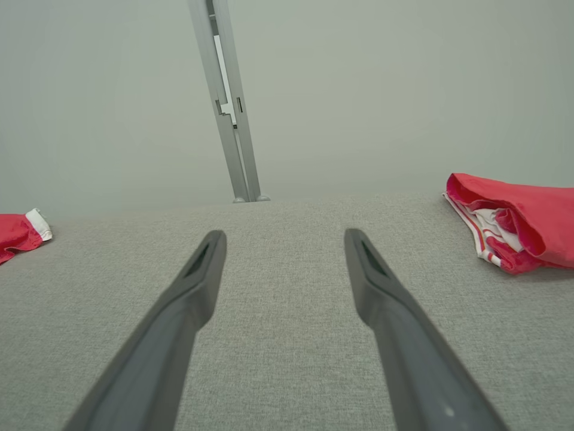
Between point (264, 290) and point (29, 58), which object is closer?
point (264, 290)

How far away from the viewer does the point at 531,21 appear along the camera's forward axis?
607 mm

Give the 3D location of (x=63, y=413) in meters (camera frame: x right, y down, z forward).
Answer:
(-0.167, 0.149, 0.207)

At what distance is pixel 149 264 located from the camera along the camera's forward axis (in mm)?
352

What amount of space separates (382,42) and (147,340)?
29.25 inches

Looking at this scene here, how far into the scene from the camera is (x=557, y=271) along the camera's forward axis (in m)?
0.276

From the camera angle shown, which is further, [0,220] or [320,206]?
[0,220]

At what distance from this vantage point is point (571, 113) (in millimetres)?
685

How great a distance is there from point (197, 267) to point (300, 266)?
23.1 cm

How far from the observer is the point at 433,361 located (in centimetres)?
6.4

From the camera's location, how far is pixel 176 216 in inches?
18.68

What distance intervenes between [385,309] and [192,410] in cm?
18.9

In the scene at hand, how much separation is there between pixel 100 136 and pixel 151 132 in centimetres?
15.1

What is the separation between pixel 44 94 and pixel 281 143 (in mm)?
638

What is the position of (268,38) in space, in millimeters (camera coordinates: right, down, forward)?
(-40, -394, 648)

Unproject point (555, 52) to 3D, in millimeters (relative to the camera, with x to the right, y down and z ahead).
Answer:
(580, -351, 631)

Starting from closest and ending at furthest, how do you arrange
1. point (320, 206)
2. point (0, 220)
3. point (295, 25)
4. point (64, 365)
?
point (64, 365), point (320, 206), point (0, 220), point (295, 25)

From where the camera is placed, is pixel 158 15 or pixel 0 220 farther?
pixel 158 15

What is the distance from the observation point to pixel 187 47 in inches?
26.21

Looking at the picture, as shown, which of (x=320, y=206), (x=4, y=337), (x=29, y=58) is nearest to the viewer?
(x=4, y=337)

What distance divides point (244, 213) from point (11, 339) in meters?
0.304

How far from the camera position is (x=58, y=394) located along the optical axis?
8.67 inches

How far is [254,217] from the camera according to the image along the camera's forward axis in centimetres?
43.3
